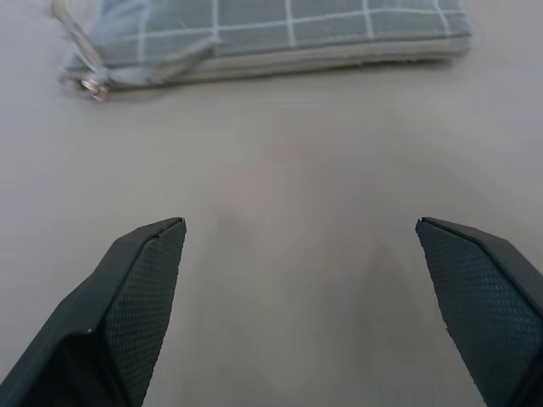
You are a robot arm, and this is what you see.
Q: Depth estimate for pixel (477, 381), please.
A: That's 0.071 m.
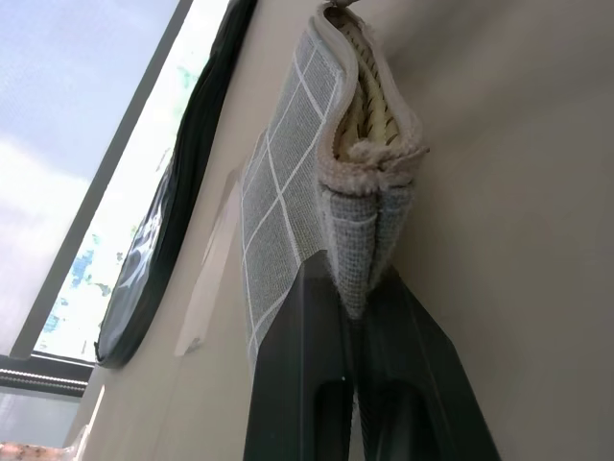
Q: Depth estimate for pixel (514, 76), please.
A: That's 0.115 m.
